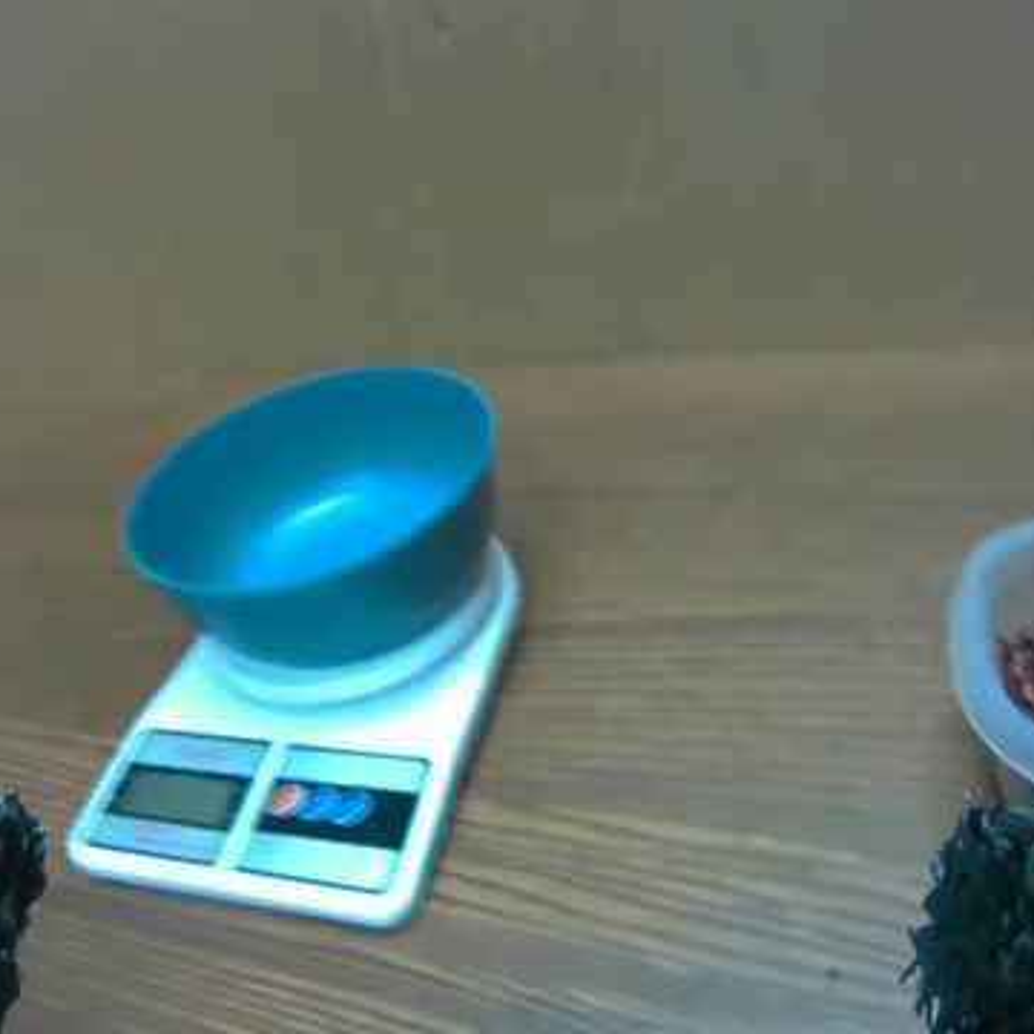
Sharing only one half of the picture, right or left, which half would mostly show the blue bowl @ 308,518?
Left.

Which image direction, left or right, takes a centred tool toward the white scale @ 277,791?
Left.

